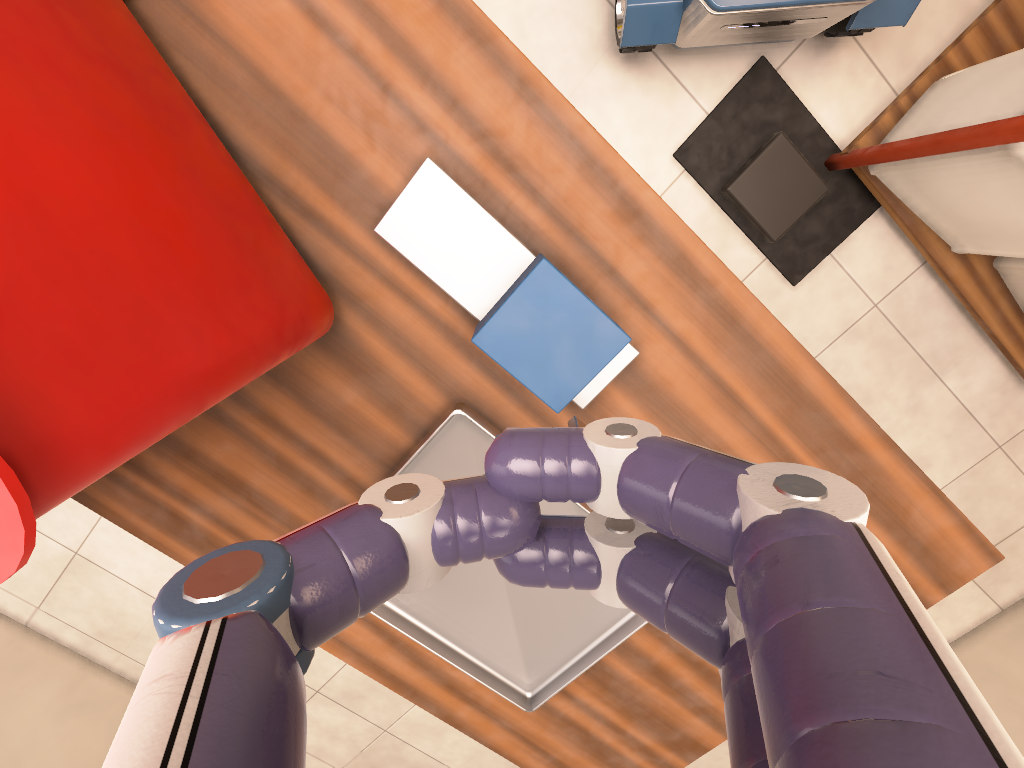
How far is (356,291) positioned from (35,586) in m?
1.904

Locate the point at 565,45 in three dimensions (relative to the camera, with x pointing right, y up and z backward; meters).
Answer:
(0.115, 0.727, -0.996)

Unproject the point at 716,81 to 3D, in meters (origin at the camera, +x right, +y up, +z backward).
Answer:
(0.448, 0.662, -1.016)

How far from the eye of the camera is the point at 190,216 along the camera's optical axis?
30.2 cm

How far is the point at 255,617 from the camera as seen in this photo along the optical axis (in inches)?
2.70

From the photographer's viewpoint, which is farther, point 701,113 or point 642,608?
point 701,113

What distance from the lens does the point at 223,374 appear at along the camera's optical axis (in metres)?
0.272

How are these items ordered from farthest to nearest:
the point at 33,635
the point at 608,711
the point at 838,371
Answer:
the point at 33,635
the point at 838,371
the point at 608,711

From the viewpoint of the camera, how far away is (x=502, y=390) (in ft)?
1.550

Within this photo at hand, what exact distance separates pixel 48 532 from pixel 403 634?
5.095 feet

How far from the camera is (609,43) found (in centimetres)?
99.4

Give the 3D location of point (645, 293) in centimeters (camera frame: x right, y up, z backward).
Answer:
(12.6, 8.6, -43.8)

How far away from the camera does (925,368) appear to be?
1.231 meters

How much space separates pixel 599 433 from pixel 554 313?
11.28 inches

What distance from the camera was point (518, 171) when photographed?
40.4 centimetres

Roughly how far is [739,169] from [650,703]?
42.03 inches

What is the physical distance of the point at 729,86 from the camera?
3.343 ft

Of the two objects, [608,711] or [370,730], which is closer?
[608,711]

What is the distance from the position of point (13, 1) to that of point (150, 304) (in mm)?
188

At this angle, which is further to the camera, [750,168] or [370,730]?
[370,730]

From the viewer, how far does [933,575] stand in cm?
54.5

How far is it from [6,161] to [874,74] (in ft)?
4.640

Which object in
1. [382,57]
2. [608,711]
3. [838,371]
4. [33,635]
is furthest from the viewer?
[33,635]
